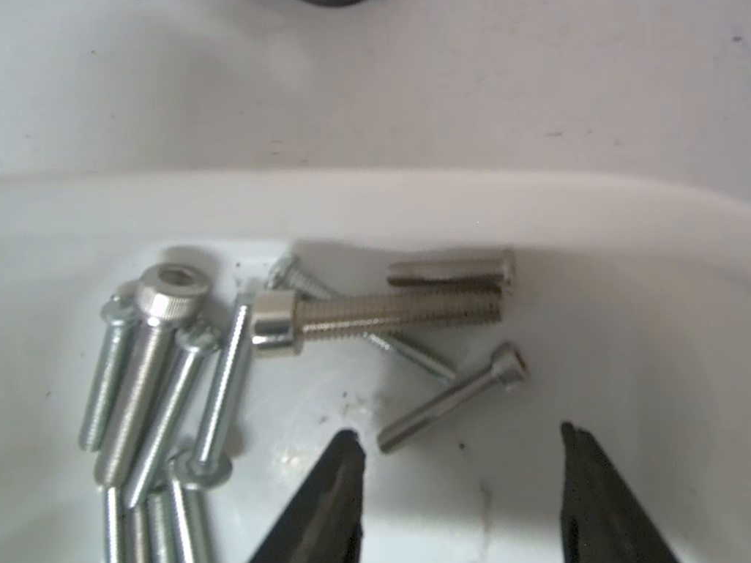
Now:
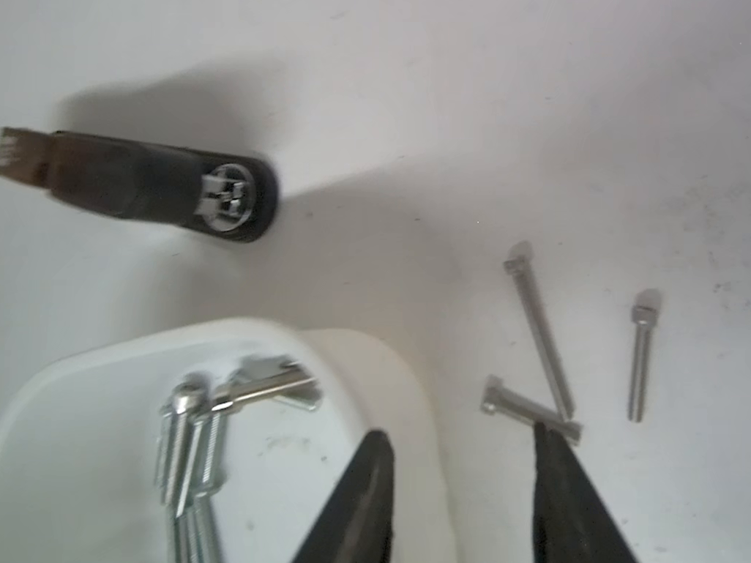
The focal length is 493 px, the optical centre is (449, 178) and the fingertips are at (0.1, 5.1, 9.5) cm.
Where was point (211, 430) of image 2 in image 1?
[220, 366]
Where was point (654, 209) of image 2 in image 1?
out of view
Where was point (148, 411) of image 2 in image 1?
[77, 307]
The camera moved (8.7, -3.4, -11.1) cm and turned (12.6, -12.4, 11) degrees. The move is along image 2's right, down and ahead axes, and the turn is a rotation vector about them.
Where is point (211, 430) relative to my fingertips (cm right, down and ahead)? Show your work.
Match in image 1: (220, 366)
Lens distortion: small
Corrected for the turn = (220, 366) rotated by (-12.6, 12.4, -11) degrees = (371, 519)
Shift in x = 371 − 211 = 160 px
Pixels from centre = 371 − 449 = -78 px
Depth = (focal length × move right − pixels from centre × move ahead) / shift = (493 × 8.7 − (-78) × (-11.1)) / 160 = (4289.1 − 865.8) / 160 = 3423.3 / 160 = 21.4 cm
Right of the camera ≈ -10.4 cm
Down from the camera ≈ 10.2 cm
From the fingertips = (right, down, depth) − fingertips = (-10.4, 10.2, 21.4) − (0.1, 5.1, 9.5) = (-10.5, 5.1, 11.9) cm
Between the fingers? no
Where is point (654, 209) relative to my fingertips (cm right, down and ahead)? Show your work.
Match in image 1: out of view, so can't triangulate
Depth by eye ≈ 17.1 cm
Right of the camera = (x − centre x) × depth / focal length = (654 − 449) × 17.1 / 493 = 7.1 cm
Down from the camera = (y − centre y) × depth / focal length = (209 − 178) × 17.1 / 493 = 1.1 cm
From the fingertips = (right, down, depth) − fingertips = (7.1, 1.1, 17.1) − (0.1, 5.1, 9.5) = (7.0, -4.0, 7.6) cm
Between the fingers? no
